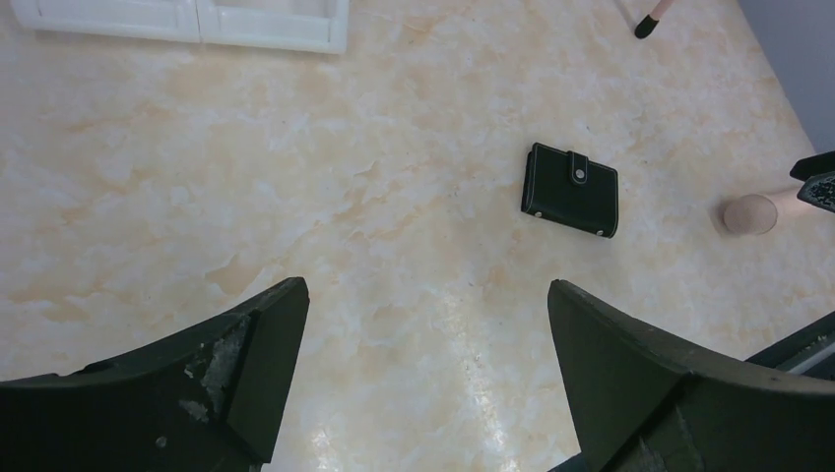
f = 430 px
- what sideways move puts the gripper in line with the card holder at (572, 189)?
(A) right 15.2 cm
(B) left 15.2 cm
- A
